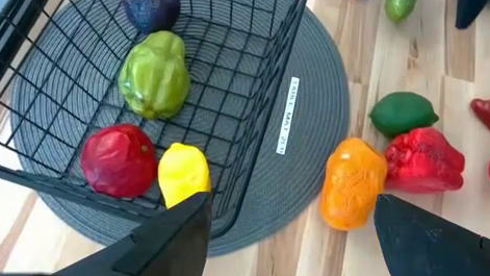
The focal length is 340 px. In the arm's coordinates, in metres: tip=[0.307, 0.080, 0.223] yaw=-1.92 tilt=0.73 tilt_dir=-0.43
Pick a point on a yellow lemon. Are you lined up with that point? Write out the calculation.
Yellow lemon: at (182, 173)
Spot straight below the gripper: (264, 259)
Offset right in the picture ~ -0.076 m
Offset up in the picture ~ 0.070 m
Picture right, in the arm's axes = (cos(yaw), sin(yaw)) = (cos(-1.92), sin(-1.92)) = (-0.342, -0.940)
Picture up, in the arm's axes = (-sin(yaw), cos(yaw)) = (0.940, -0.342)
Move = offset right * picture right + offset up * picture up = -0.076 * (-0.342, -0.940) + 0.070 * (0.940, -0.342) = (0.092, 0.047) m
New position = tip + move = (0.307, 0.080) + (0.092, 0.047) = (0.399, 0.127) m
Length of the move = sqrt(0.092**2 + 0.047**2) = 0.103 m
Lined up (within 0.02 m)? 0.103 >= 0.02, so no
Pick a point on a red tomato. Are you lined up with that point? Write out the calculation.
Red tomato: at (118, 158)
Spot straight below the gripper: (264, 259)
Offset right in the picture ~ -0.128 m
Offset up in the picture ~ 0.078 m
Picture right, in the arm's axes = (cos(yaw), sin(yaw)) = (cos(-1.92), sin(-1.92)) = (-0.342, -0.940)
Picture up, in the arm's axes = (-sin(yaw), cos(yaw)) = (0.940, -0.342)
Move = offset right * picture right + offset up * picture up = -0.128 * (-0.342, -0.940) + 0.078 * (0.940, -0.342) = (0.117, 0.094) m
New position = tip + move = (0.307, 0.080) + (0.117, 0.094) = (0.424, 0.174) m
Length of the move = sqrt(0.117**2 + 0.094**2) = 0.150 m
Lined up (within 0.02 m)? 0.150 >= 0.02, so no
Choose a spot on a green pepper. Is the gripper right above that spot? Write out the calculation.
Green pepper: at (156, 73)
Spot straight below the gripper: (264, 259)
Offset right in the picture ~ -0.105 m
Offset up in the picture ~ 0.163 m
Picture right, in the arm's axes = (cos(yaw), sin(yaw)) = (cos(-1.92), sin(-1.92)) = (-0.342, -0.940)
Picture up, in the arm's axes = (-sin(yaw), cos(yaw)) = (0.940, -0.342)
Move = offset right * picture right + offset up * picture up = -0.105 * (-0.342, -0.940) + 0.163 * (0.940, -0.342) = (0.189, 0.043) m
New position = tip + move = (0.307, 0.080) + (0.189, 0.043) = (0.496, 0.123) m
Length of the move = sqrt(0.189**2 + 0.043**2) = 0.194 m
Lined up (within 0.02 m)? 0.194 >= 0.02, so no
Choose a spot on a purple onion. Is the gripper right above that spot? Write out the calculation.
Purple onion: at (151, 4)
Spot straight below the gripper: (264, 259)
Offset right in the picture ~ -0.121 m
Offset up in the picture ~ 0.248 m
Picture right, in the arm's axes = (cos(yaw), sin(yaw)) = (cos(-1.92), sin(-1.92)) = (-0.342, -0.940)
Picture up, in the arm's axes = (-sin(yaw), cos(yaw)) = (0.940, -0.342)
Move = offset right * picture right + offset up * picture up = -0.121 * (-0.342, -0.940) + 0.248 * (0.940, -0.342) = (0.275, 0.029) m
New position = tip + move = (0.307, 0.080) + (0.275, 0.029) = (0.582, 0.109) m
Length of the move = sqrt(0.275**2 + 0.029**2) = 0.277 m
Lined up (within 0.02 m)? 0.277 >= 0.02, so no
